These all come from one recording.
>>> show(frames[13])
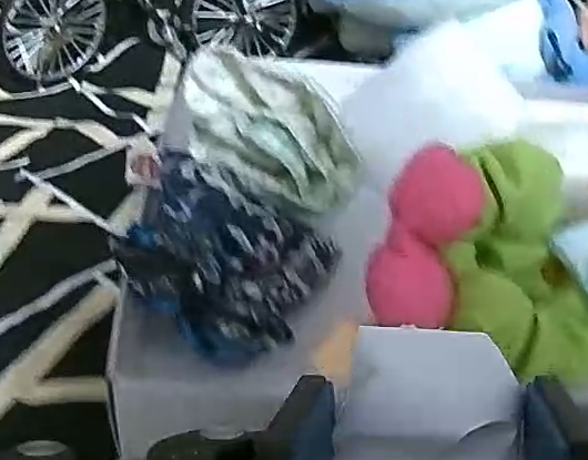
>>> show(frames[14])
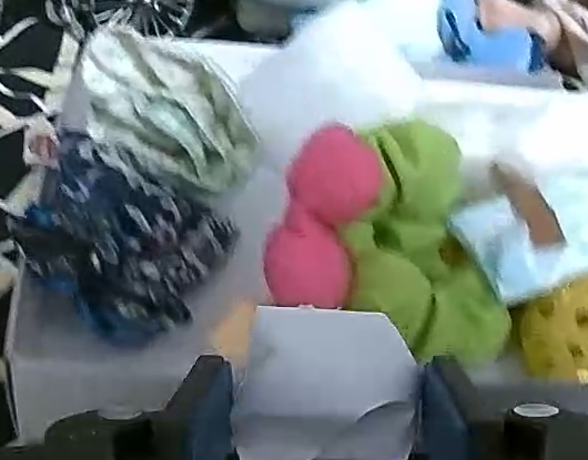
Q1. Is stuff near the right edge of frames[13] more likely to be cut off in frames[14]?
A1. No

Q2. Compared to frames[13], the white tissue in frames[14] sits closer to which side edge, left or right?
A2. Left

